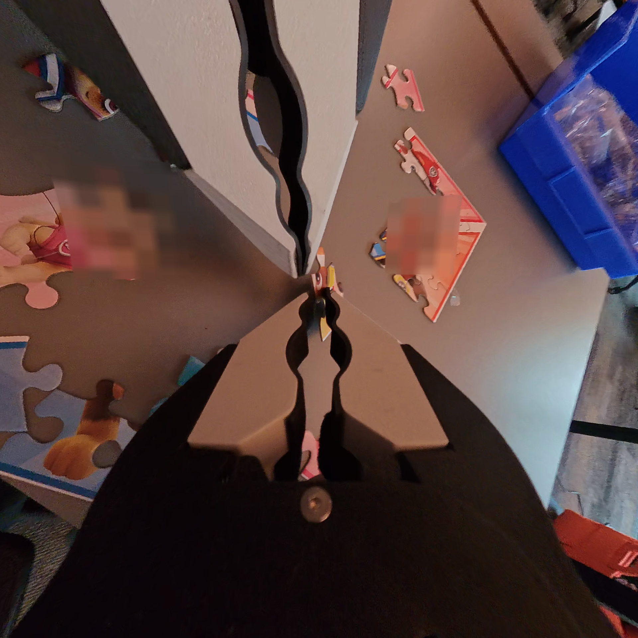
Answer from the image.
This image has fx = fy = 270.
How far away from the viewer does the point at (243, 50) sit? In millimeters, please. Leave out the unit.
65
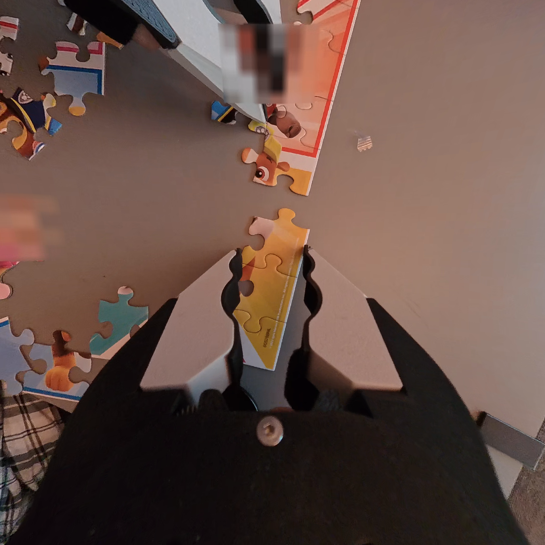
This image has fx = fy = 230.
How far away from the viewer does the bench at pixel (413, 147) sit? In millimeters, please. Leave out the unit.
156
